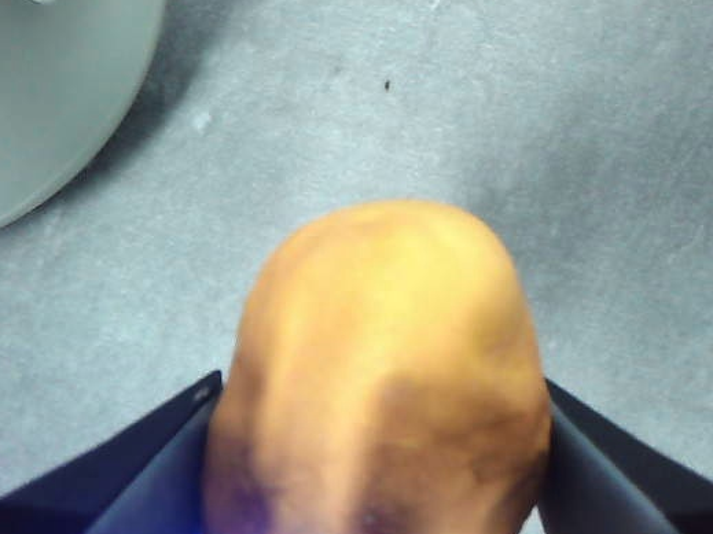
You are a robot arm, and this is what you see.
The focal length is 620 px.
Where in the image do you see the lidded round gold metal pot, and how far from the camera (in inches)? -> Not in frame
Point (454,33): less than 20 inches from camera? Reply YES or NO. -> YES
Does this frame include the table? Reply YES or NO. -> YES
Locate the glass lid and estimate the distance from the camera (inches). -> Can't see any glass lid
